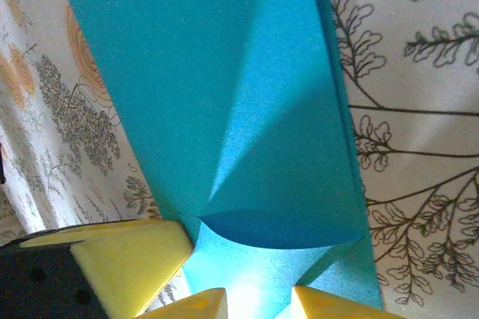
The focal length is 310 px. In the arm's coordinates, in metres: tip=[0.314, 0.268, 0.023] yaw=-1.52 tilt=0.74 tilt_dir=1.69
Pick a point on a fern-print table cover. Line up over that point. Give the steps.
Fern-print table cover: pixel (425, 55)
Spot straight below the gripper: (279, 284)
Offset right in the picture ≈ 0.029 m
Offset up in the picture ≈ 0.070 m
Picture right, in the arm's axes = (cos(yaw), sin(yaw)) = (cos(-1.52), sin(-1.52)) = (0.051, -0.999)
Picture up, in the arm's axes = (-sin(yaw), cos(yaw)) = (0.999, 0.051)
Move = offset right · picture right + offset up · picture up = 0.029 · (0.051, -0.999) + 0.070 · (0.999, 0.051) = (0.071, -0.025) m
Goal = tip + move = (0.314, 0.268) + (0.071, -0.025) = (0.385, 0.243) m
Length of the move = √(0.071² + (-0.025)²) = 0.075 m
Lined up to begin with (within 0.02 m)? 0.075 ≥ 0.02, so no
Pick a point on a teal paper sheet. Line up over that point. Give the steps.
Teal paper sheet: pixel (224, 82)
Spot straight below the gripper: (279, 284)
Offset right in the picture ≈ -0.016 m
Offset up in the picture ≈ 0.061 m
Picture right, in the arm's axes = (cos(yaw), sin(yaw)) = (cos(-1.52), sin(-1.52)) = (0.051, -0.999)
Picture up, in the arm's axes = (-sin(yaw), cos(yaw)) = (0.999, 0.051)
Move = offset right · picture right + offset up · picture up = -0.016 · (0.051, -0.999) + 0.061 · (0.999, 0.051) = (0.060, 0.019) m
Goal = tip + move = (0.314, 0.268) + (0.060, 0.019) = (0.374, 0.287) m
Length of the move = √(0.060² + 0.019²) = 0.063 m
Lined up to begin with (within 0.02 m)? 0.063 ≥ 0.02, so no
